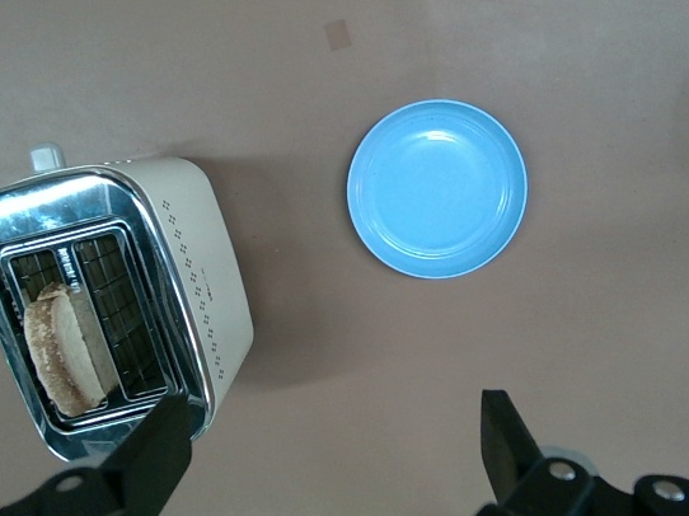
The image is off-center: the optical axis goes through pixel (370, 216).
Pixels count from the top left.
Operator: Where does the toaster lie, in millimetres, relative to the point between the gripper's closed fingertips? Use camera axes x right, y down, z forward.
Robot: (-177, -51, 220)
